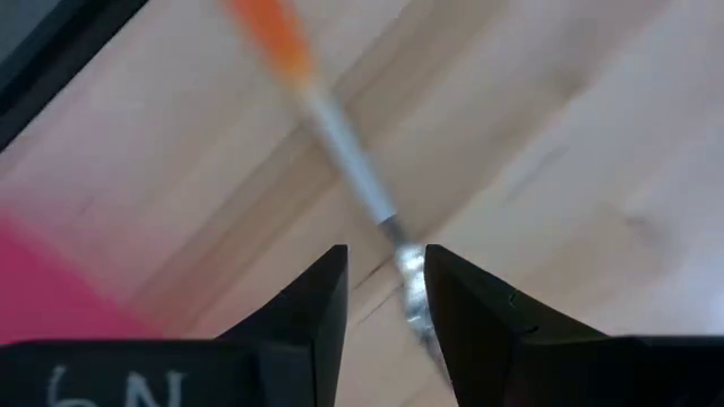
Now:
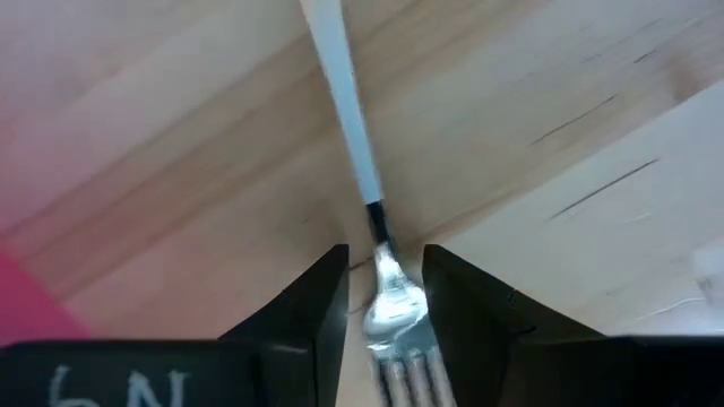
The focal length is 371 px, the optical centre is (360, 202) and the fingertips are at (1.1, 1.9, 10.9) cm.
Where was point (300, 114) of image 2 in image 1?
[318, 167]
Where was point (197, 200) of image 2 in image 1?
[261, 242]
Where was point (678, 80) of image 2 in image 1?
[578, 72]
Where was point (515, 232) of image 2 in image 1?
[487, 214]
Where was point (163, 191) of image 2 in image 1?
[238, 239]
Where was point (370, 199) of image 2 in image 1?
[382, 217]
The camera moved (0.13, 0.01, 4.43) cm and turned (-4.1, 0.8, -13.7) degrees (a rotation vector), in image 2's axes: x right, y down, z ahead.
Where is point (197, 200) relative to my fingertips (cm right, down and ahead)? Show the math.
Same point in image 1: (261, 242)
Lens distortion: small
Without the rotation = (261, 242) rotated by (4.1, -0.8, 13.7) degrees = (252, 190)
Shift in x = 252 - 197 = 55 px
Pixels from centre = 252 - 360 = -108 px
Depth = (focal length * move right - pixels from centre * move ahead) / shift = (371 * 0.13 - (-108) * 4.43) / 55 = (48.23 - (-478.44)) / 55 = 526.67 / 55 = 9.6 cm
Right of the camera = (x - centre x) * depth / focal length = (197 - 360) * 9.6 / 371 = -4.2 cm
Down from the camera = (y - centre y) * depth / focal length = (200 - 202) * 9.6 / 371 = -0.1 cm
From the fingertips = (right, down, depth) - fingertips = (-4.2, -0.1, 9.6) - (1.1, 1.9, 10.9) = (-5.3, -2.0, -1.3) cm
Between the fingers? no
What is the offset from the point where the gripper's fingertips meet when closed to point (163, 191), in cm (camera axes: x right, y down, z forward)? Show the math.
Same point in image 1: (238, 239)
Lens distortion: small
Without the rotation = (238, 239) rotated by (4.1, -0.8, 13.7) degrees = (230, 182)
Shift in x = 230 - 163 = 67 px
Pixels from centre = 230 - 360 = -130 px
Depth = (focal length * move right - pixels from centre * move ahead) / shift = (371 * 0.13 - (-130) * 4.43) / 67 = (48.23 - (-575.9)) / 67 = 624.13 / 67 = 9.3 cm
Right of the camera = (x - centre x) * depth / focal length = (163 - 360) * 9.3 / 371 = -4.9 cm
Down from the camera = (y - centre y) * depth / focal length = (191 - 202) * 9.3 / 371 = -0.3 cm
From the fingertips = (right, down, depth) - fingertips = (-4.9, -0.3, 9.3) - (1.1, 1.9, 10.9) = (-6.0, -2.2, -1.6) cm
Between the fingers? no
